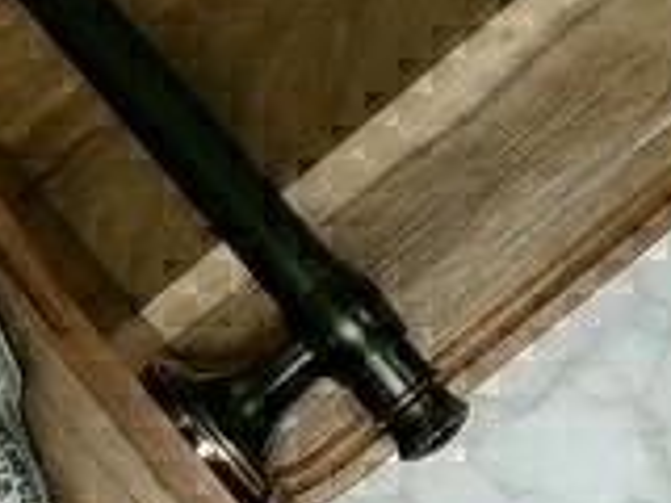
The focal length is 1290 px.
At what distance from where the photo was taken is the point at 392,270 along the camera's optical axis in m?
0.441

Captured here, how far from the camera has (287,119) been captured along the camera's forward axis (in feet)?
1.455

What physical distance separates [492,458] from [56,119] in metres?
0.190

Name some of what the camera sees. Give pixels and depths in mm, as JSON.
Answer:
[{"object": "dark wooden tray", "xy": [622, 85], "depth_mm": 443}, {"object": "long black bar handle", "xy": [123, 85], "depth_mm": 375}]

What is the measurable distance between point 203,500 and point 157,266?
0.121 m

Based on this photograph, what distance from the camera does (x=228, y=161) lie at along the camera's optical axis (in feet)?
1.226

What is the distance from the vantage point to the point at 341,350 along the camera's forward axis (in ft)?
1.202

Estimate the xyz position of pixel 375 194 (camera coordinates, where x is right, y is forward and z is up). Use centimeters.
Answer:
(1.4, 44.2, 1.9)

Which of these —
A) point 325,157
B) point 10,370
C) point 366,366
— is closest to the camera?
point 366,366

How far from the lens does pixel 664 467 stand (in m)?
0.448

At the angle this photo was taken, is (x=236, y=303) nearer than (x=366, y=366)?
No

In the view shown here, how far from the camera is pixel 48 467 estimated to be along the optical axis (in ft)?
1.388

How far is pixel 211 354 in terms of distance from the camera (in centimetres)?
43.6

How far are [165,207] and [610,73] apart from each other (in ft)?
0.516

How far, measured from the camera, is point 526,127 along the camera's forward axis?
0.442 m

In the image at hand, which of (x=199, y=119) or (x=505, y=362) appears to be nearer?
(x=199, y=119)

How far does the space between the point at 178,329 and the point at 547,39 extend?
159 millimetres

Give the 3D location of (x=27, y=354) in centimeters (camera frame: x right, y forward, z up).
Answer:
(-10.3, 42.7, -3.4)
